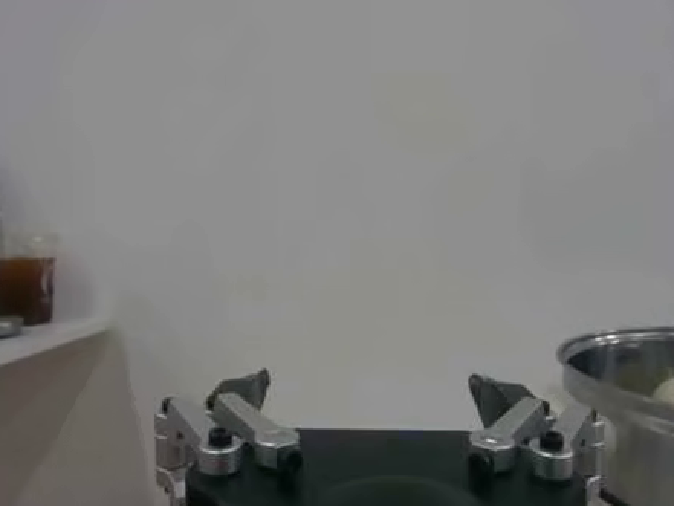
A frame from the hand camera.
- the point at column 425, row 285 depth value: 26.6 inches
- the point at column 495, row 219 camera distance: 26.0 inches
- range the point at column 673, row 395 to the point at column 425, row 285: 12.8 inches
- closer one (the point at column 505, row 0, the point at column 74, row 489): the point at column 505, row 0
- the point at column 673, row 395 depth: 15.8 inches
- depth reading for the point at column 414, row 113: 26.2 inches
